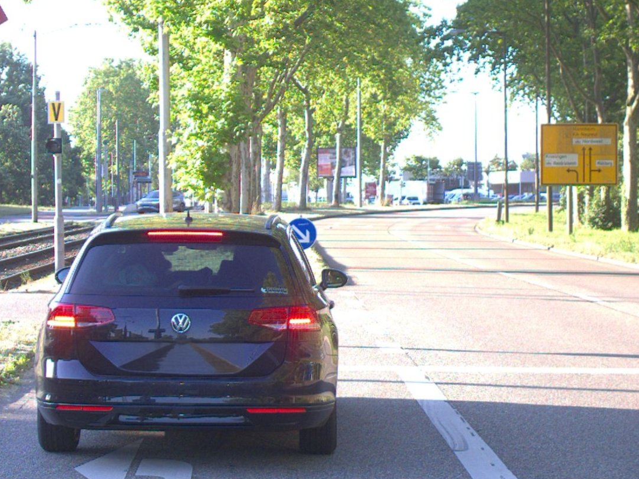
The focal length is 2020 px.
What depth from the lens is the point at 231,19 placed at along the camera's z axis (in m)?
47.3

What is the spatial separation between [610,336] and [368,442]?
1106 cm

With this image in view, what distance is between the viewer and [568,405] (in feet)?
51.1

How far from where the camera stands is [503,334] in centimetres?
2354

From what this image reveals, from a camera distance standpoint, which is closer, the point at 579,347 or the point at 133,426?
the point at 133,426

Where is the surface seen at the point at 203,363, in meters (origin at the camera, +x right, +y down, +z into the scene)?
(-0.65, 0.69, 11.31)

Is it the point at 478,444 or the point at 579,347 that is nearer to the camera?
the point at 478,444

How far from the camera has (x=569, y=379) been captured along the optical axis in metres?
17.7

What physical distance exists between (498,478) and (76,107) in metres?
23.8

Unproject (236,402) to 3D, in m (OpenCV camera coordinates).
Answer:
(-0.46, 0.90, 11.19)

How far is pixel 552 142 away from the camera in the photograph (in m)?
73.9

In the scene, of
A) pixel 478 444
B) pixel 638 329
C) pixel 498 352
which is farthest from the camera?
pixel 638 329

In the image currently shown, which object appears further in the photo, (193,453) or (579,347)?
(579,347)

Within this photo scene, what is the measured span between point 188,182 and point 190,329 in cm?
3826

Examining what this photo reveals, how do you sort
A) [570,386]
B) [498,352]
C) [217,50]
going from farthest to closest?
[217,50]
[498,352]
[570,386]

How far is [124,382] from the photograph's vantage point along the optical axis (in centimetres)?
1127

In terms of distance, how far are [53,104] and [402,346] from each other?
14.7m

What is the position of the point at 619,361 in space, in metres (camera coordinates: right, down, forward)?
(2.94, 1.19, 19.87)

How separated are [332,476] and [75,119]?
2368 centimetres

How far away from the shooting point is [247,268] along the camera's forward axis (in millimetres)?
11393

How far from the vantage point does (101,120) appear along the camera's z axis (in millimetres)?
34475

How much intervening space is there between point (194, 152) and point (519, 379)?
1193 inches

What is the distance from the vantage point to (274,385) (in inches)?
444
